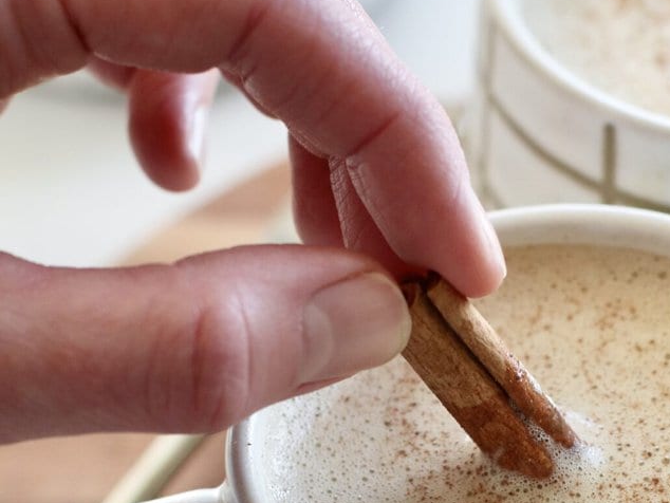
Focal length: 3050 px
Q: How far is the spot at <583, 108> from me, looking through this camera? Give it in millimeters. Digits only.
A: 431
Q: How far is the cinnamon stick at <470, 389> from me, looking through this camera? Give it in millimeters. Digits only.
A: 373
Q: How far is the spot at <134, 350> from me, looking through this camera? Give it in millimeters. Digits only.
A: 330
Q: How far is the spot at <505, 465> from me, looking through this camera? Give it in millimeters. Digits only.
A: 387
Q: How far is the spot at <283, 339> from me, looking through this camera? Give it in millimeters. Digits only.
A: 340
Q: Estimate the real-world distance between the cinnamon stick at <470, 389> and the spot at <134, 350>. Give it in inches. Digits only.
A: 2.2
